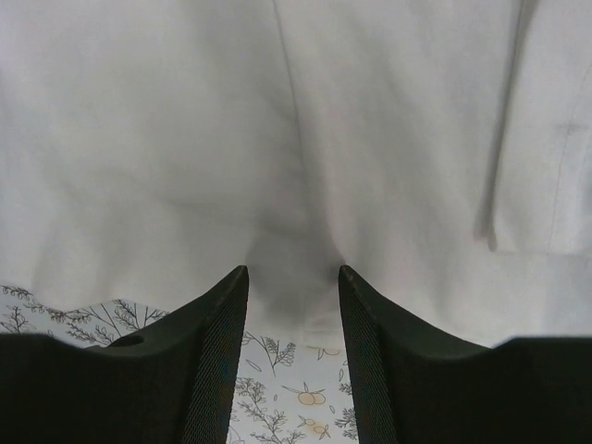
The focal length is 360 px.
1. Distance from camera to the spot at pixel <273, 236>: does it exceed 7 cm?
Yes
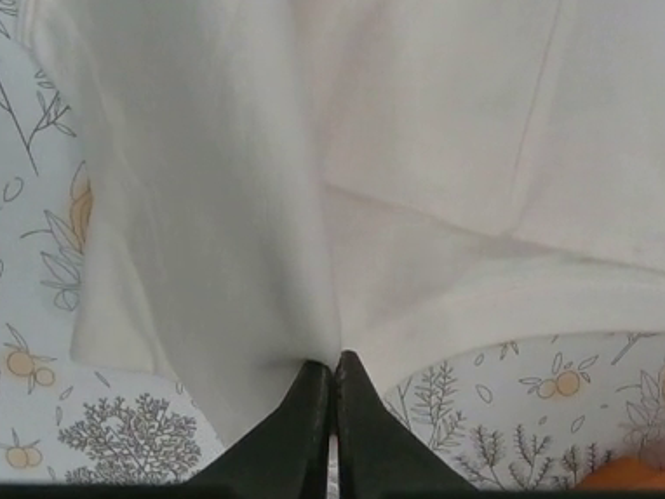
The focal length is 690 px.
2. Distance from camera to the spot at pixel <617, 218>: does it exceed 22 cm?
Yes
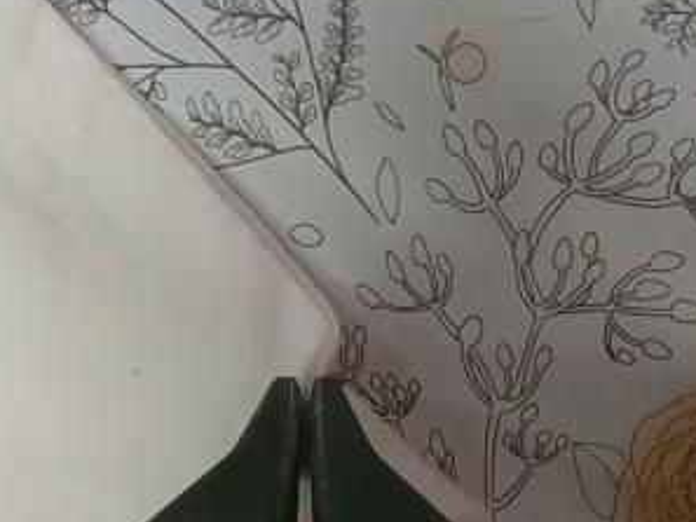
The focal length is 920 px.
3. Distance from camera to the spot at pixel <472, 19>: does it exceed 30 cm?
No
